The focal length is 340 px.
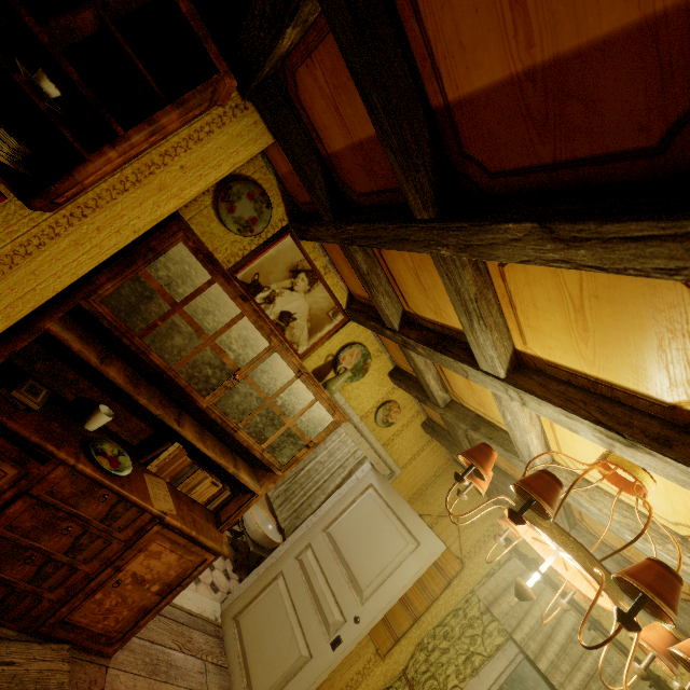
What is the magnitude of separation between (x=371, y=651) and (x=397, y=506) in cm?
142

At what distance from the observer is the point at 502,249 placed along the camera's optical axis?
1028 millimetres

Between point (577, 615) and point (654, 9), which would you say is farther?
point (577, 615)

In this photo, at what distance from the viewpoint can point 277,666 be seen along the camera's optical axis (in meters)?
2.81

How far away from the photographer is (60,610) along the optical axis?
2016 mm

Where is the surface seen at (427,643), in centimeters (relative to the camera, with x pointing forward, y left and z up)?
(304, -73, -262)

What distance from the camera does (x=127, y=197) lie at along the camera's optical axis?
5.34 feet

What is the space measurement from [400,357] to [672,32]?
2621 millimetres

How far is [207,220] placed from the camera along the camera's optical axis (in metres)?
2.31

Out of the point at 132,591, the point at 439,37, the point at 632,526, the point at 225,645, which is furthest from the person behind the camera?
the point at 225,645

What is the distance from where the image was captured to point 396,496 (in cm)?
337

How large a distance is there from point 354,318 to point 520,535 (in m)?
1.87

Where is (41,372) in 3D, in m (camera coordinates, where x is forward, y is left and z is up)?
(2.05, 1.81, -0.16)

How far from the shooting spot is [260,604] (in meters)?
3.28

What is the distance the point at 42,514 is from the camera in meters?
1.83

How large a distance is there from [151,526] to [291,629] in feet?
5.68

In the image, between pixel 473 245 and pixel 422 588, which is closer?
pixel 473 245

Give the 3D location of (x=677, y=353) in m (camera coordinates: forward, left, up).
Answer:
(0.96, -0.92, -0.02)

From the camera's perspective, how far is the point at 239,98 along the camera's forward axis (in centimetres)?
172

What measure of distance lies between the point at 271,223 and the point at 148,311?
1070 millimetres

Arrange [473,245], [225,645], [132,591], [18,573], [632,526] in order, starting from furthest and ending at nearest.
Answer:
[225,645] → [132,591] → [18,573] → [632,526] → [473,245]

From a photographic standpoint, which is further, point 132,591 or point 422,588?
point 422,588

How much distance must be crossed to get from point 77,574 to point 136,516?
0.43 m
